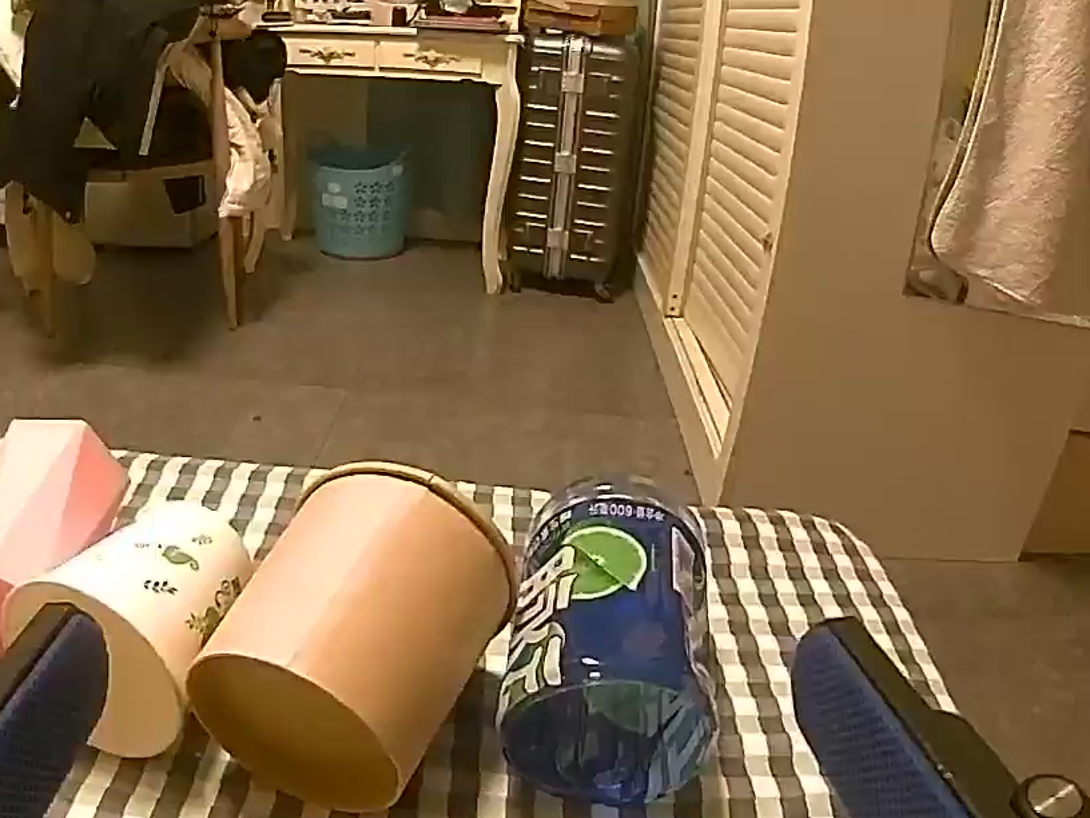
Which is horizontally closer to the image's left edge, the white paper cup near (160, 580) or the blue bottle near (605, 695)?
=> the white paper cup
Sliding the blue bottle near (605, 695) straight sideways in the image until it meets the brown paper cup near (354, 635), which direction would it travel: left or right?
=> left
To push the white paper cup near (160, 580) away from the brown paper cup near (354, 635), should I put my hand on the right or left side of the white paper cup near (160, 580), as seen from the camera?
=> right
